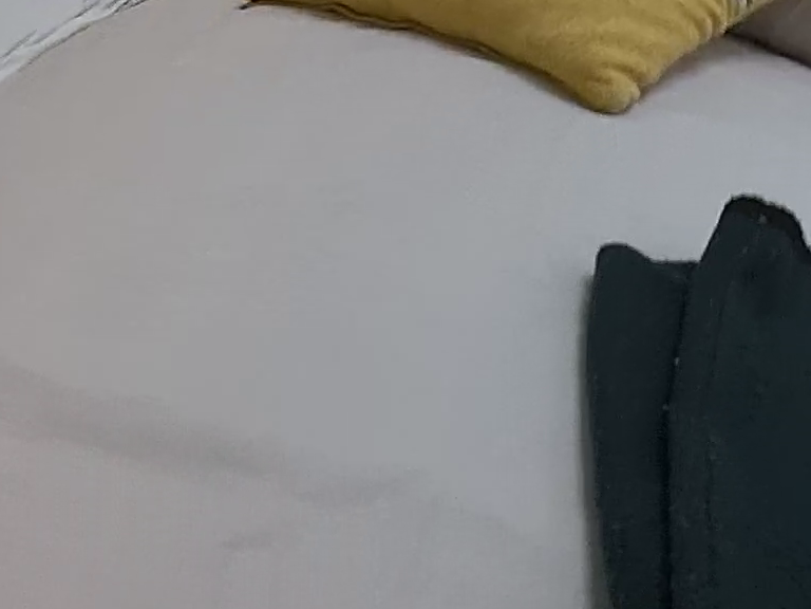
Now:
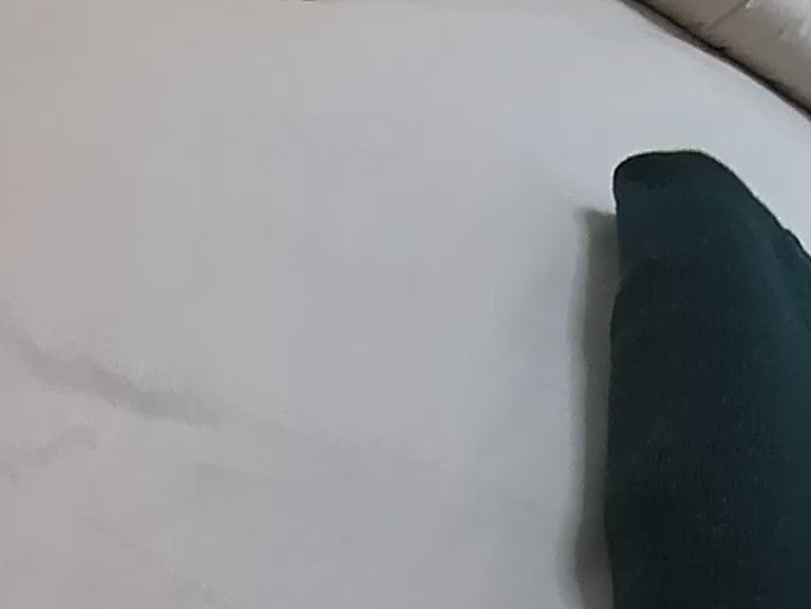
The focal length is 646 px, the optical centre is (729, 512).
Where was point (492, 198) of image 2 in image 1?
out of view
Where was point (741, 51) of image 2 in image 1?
out of view
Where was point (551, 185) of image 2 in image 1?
out of view
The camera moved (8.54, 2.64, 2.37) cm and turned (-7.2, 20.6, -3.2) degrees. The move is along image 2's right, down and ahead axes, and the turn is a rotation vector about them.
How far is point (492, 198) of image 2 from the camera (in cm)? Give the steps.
In image 1: out of view, so can't triangulate
Depth by eye ≈ 23.8 cm
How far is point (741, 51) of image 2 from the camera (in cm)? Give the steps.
In image 1: out of view, so can't triangulate
Depth by eye ≈ 56.9 cm
